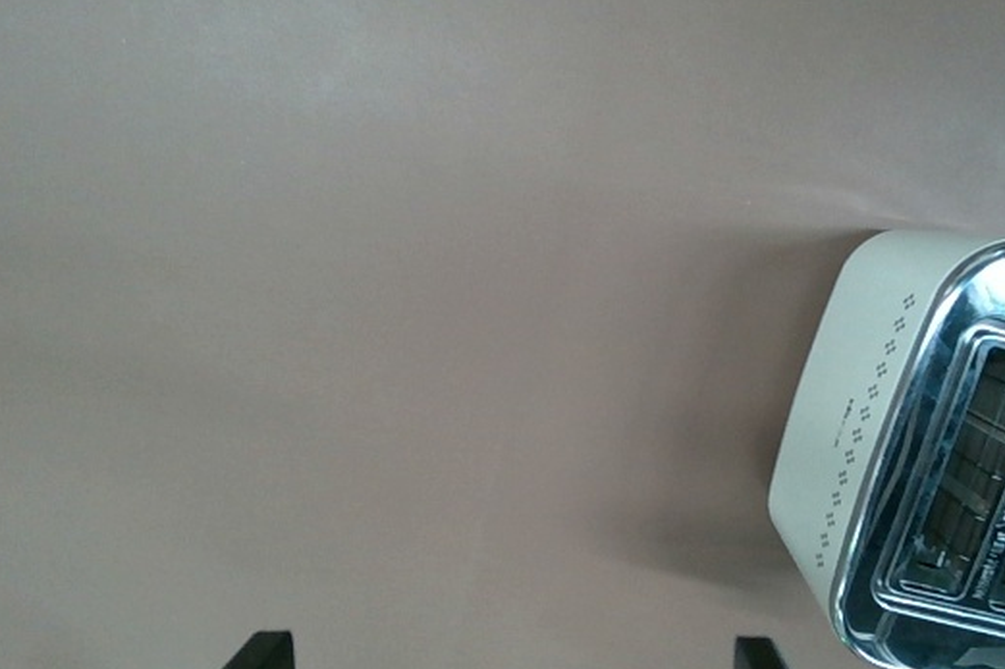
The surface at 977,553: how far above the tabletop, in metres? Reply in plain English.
It's 0.173 m up.

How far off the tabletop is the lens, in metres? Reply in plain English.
It's 0.552 m up.

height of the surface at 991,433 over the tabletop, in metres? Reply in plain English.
Its height is 0.160 m.

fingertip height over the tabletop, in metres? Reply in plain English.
The drop is 0.406 m.

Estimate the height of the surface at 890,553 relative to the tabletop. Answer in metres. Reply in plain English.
It's 0.175 m up.

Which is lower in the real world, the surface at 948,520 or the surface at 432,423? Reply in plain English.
The surface at 432,423 is lower.

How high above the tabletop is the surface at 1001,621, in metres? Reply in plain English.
Its height is 0.178 m.

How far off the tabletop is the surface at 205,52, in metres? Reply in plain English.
Its height is 0.000 m.

